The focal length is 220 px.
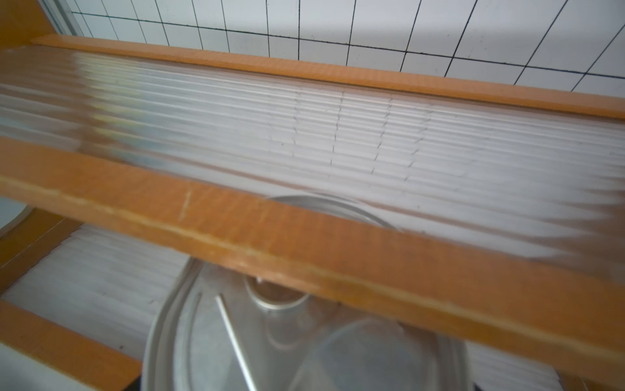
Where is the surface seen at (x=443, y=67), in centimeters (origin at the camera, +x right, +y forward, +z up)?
(18.6, 29.2, 16.0)

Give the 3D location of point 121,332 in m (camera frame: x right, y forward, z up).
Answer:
(-0.148, 0.176, -0.103)

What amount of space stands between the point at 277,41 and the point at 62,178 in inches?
14.07

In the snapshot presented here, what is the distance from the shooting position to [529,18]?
241 mm

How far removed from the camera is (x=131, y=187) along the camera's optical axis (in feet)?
0.223

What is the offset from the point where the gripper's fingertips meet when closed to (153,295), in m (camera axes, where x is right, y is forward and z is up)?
(-0.137, 0.102, -0.033)

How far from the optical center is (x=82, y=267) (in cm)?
21.4

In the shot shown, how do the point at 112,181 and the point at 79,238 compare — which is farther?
the point at 79,238

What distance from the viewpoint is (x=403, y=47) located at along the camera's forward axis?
0.295m

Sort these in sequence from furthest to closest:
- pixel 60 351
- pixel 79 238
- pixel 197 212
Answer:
pixel 79 238, pixel 60 351, pixel 197 212

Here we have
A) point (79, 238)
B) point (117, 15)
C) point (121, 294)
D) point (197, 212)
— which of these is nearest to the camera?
point (197, 212)

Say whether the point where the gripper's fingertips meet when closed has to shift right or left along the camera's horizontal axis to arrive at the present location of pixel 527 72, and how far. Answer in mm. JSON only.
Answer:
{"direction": "right", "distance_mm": 272}

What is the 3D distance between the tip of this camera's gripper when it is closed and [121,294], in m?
0.198

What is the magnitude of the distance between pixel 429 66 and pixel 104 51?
0.355 m

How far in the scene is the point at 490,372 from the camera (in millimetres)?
166

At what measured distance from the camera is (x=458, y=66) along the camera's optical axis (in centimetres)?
28.6

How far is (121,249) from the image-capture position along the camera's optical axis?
22.9 cm

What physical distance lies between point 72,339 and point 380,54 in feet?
1.406

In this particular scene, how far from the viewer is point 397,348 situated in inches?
2.87

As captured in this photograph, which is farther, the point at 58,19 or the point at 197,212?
the point at 58,19

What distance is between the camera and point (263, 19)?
1.096ft

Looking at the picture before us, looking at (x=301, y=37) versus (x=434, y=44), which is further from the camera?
(x=301, y=37)

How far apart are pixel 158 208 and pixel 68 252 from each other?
26.5 centimetres

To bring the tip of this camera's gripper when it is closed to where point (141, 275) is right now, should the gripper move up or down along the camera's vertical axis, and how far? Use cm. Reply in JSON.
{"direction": "down", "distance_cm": 2.1}

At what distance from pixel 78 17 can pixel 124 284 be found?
571 mm

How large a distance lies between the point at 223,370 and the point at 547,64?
0.413 metres

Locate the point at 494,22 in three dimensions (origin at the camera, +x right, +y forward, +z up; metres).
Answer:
(0.219, 0.252, 0.186)
